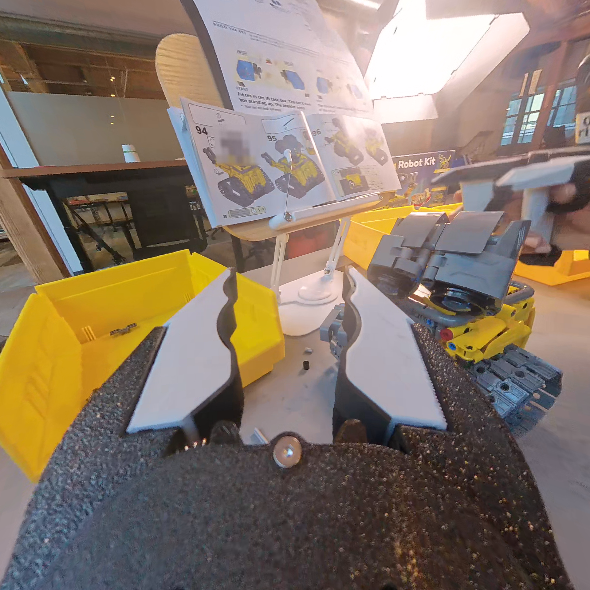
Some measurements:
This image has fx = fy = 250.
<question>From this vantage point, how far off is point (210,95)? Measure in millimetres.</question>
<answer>The depth is 281mm.</answer>
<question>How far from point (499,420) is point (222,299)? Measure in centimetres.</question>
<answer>The distance is about 9.7cm.</answer>
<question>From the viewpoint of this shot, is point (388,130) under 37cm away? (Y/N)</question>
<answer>N</answer>
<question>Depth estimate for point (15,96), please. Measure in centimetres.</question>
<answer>Maybe 244.4cm.</answer>
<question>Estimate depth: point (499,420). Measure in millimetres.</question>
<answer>Depth: 62mm.</answer>
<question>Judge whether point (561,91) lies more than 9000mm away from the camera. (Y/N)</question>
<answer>N</answer>
